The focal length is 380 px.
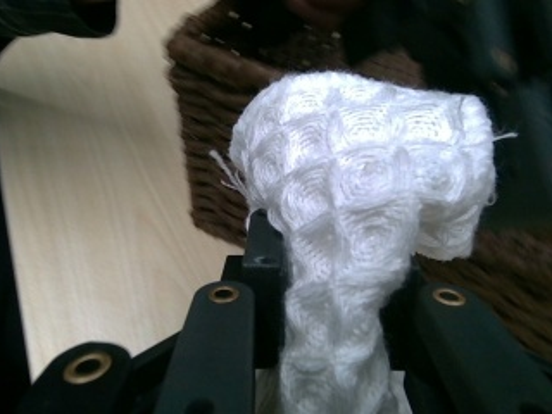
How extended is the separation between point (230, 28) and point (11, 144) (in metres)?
0.186

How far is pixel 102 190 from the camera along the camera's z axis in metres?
0.238

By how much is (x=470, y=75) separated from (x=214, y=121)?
0.317 ft

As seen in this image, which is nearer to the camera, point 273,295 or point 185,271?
point 273,295

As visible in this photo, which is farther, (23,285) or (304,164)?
(23,285)

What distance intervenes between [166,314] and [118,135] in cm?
14.2

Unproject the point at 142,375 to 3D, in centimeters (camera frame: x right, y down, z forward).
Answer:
(-2.2, 2.8, 6.3)

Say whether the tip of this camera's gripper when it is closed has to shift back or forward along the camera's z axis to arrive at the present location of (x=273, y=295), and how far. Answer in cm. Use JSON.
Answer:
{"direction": "back", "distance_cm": 3.6}

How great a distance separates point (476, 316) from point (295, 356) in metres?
0.034

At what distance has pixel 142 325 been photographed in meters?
0.190

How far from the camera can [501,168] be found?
0.101 metres

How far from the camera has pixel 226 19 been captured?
0.157 m

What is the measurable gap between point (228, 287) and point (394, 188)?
0.037 meters

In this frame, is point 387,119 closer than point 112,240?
Yes

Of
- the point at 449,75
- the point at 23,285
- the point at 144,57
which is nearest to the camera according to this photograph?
the point at 449,75

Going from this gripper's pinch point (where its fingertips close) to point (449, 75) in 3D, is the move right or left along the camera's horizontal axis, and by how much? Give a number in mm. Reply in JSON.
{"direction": "right", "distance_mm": 36}

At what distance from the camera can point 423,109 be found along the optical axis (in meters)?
0.072

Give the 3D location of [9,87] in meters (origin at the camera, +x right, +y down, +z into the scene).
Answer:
(-0.205, -0.092, 0.286)

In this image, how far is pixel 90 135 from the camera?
0.872 ft

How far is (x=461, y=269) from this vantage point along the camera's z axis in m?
0.171

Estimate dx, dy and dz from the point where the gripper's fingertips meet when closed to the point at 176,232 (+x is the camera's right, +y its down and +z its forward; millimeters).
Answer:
(-69, 9, 113)

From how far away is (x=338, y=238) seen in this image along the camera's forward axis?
0.071m

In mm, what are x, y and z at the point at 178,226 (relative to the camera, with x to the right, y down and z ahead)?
(-59, 12, 228)

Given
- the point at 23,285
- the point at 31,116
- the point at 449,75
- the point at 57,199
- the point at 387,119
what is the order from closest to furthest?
the point at 387,119
the point at 449,75
the point at 23,285
the point at 57,199
the point at 31,116

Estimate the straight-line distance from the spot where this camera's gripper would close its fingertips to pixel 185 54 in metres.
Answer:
0.078

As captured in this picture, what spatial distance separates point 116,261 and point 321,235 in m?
0.170

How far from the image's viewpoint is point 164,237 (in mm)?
222
